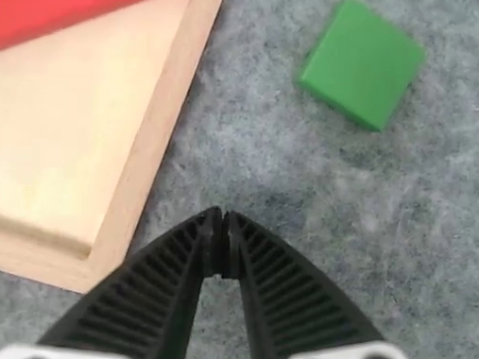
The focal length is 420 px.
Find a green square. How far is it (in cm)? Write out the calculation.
Pixel: (362, 62)
Endpoints: (334, 107), (388, 20)
Size in pixels = √((388 − 334)² + (107 − 20)²) = 102 px
Actual size ≈ 3.8 cm
Depth = focal length × actual size / size in pixels = 420 × 3.8 / 102 = 15.6 cm
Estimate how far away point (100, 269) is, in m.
0.128
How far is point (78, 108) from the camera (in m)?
0.136
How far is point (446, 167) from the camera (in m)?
0.166
